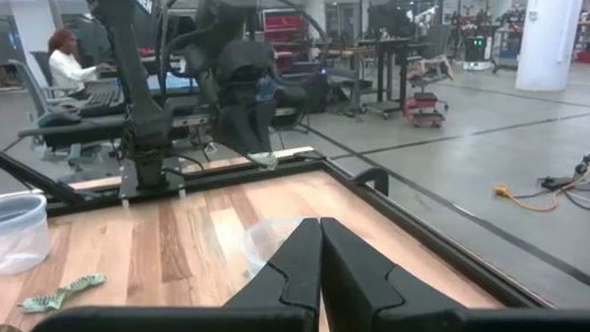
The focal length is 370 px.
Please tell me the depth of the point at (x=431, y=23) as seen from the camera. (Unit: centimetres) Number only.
501.1
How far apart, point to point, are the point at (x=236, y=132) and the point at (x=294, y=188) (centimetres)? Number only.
33.6
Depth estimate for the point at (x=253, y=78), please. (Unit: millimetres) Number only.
436
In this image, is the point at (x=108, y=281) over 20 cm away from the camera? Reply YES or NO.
YES
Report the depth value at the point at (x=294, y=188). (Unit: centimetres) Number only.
75.3
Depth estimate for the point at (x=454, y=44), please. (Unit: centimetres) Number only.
541.9
